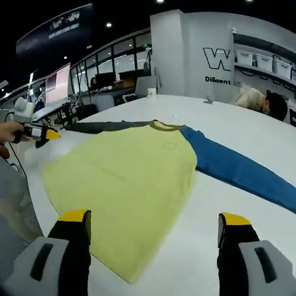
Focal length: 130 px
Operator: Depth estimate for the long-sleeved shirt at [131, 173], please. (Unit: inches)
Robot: 10.6 inches
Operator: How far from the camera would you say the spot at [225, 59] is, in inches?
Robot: 69.1 inches
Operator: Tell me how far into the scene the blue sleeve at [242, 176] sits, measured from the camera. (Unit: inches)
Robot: 8.8 inches
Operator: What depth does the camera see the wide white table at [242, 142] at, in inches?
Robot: 13.7 inches
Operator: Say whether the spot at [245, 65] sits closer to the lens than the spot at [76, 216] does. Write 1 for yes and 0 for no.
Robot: 0
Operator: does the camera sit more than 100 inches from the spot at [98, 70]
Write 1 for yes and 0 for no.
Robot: 1
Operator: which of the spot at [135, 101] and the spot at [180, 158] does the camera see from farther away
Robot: the spot at [135, 101]
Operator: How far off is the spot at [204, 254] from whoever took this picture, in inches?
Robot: 4.5 inches
